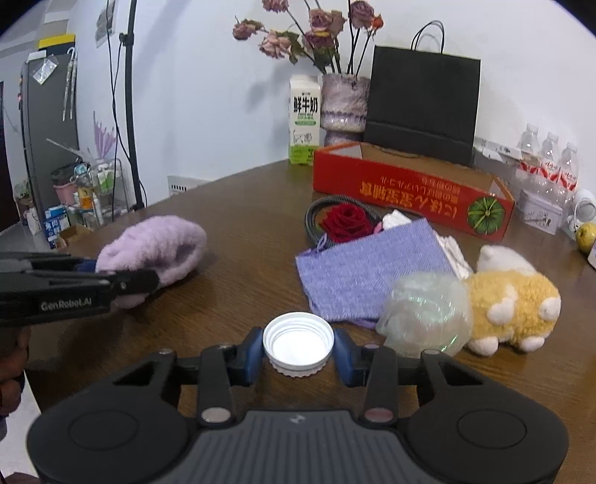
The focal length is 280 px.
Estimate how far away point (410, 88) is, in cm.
47.8
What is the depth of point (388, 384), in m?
0.070
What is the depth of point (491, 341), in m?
0.156
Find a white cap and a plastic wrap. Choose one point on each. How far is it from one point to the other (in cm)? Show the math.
White cap: at (298, 342), depth: about 13.8 cm
Plastic wrap: at (425, 312), depth: about 14.0 cm
Gap in the image plane: about 7.1 cm
Depth gap = 14.0 - 13.8 = 0.2 cm
Total distance = sqrt(gap in the image plane^2 + depth gap^2) = sqrt(7.1^2 + 0.2^2) = 7.1 cm
